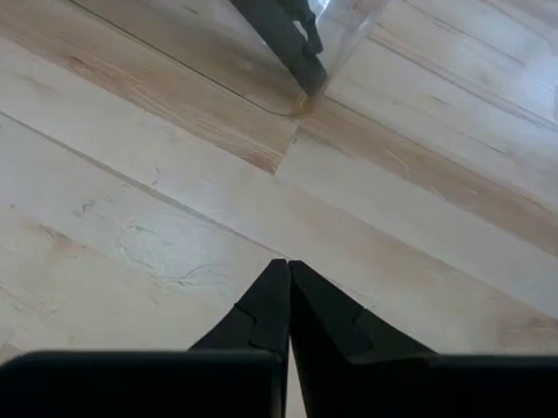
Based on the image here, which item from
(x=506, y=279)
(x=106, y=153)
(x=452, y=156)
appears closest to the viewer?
(x=106, y=153)

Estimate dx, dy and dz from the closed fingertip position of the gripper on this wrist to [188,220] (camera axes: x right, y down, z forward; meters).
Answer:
(-0.051, -0.013, 0.092)

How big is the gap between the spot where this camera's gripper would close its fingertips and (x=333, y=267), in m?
0.109

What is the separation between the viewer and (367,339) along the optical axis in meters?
0.063

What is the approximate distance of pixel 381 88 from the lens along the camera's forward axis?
0.287 metres

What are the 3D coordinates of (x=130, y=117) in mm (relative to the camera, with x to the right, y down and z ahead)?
(-87, -54, 217)

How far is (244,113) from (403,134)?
0.375 ft

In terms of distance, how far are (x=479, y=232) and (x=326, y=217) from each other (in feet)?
0.349

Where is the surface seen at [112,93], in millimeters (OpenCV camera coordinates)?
(-100, -69, 221)

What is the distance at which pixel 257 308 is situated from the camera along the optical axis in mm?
74

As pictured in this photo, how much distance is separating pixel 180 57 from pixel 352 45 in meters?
0.135

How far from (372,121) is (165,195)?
0.153 m

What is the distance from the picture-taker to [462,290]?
0.758ft

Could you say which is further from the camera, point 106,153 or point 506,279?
point 506,279

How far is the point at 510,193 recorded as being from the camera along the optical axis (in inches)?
10.90

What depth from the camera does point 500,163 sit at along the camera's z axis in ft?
0.943

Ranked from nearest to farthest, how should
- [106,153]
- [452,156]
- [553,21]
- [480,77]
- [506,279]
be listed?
[106,153], [506,279], [452,156], [480,77], [553,21]

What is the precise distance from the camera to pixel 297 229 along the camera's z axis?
0.218 meters

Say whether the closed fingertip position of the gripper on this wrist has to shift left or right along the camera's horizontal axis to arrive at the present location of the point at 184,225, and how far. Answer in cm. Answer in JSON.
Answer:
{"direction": "left", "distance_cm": 5.3}

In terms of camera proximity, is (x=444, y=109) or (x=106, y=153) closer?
(x=106, y=153)

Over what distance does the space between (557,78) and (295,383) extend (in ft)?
1.170

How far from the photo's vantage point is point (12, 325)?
0.157m

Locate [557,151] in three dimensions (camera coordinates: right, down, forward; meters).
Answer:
(0.218, -0.045, 0.311)

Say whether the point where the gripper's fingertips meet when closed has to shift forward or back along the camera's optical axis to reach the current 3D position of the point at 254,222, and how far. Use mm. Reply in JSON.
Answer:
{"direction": "forward", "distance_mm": 102}

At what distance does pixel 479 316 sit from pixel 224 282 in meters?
0.150

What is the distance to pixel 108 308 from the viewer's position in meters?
0.172

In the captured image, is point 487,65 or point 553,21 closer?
point 487,65
